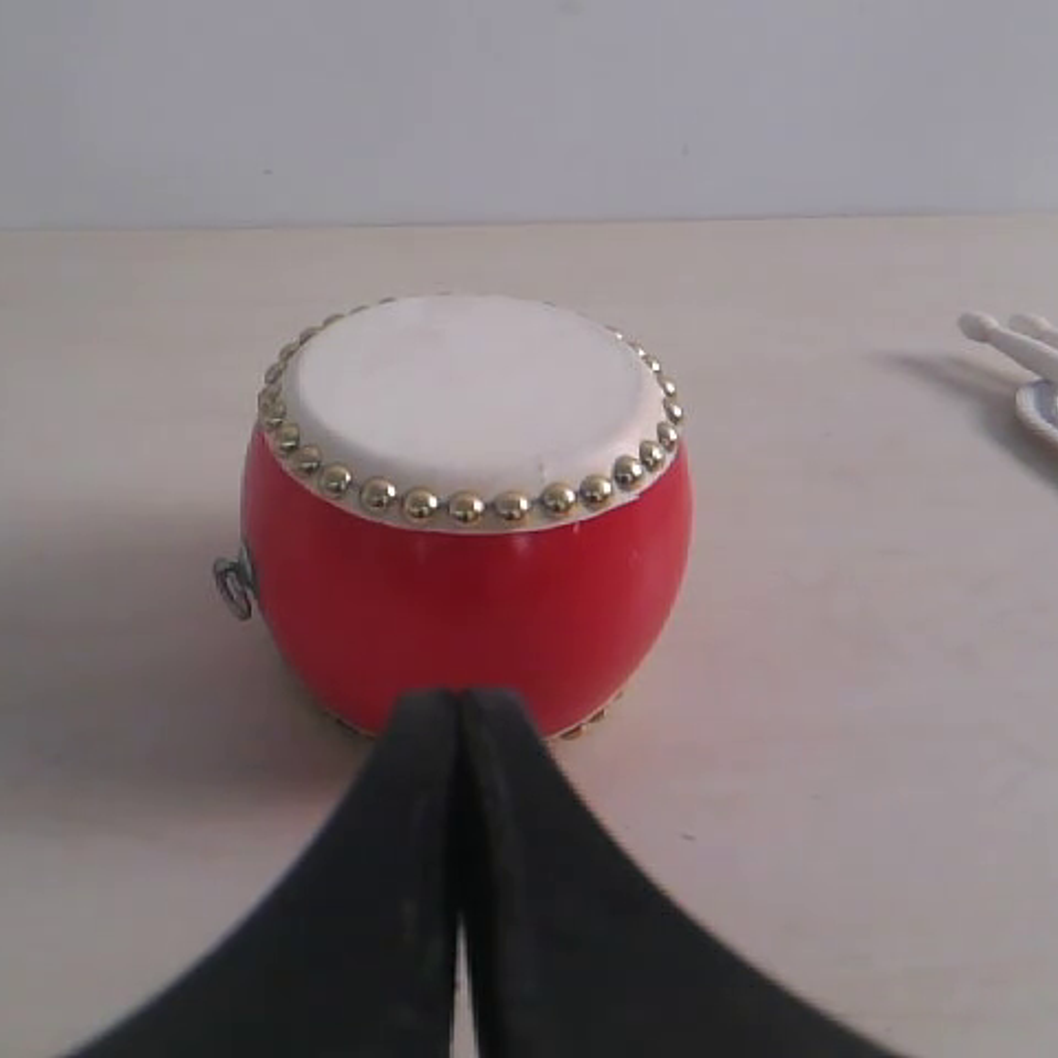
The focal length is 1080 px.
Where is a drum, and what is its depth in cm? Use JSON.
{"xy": [470, 530], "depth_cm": 27.4}
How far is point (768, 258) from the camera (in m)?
0.642
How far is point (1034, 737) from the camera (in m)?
0.350
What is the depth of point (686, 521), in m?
0.328
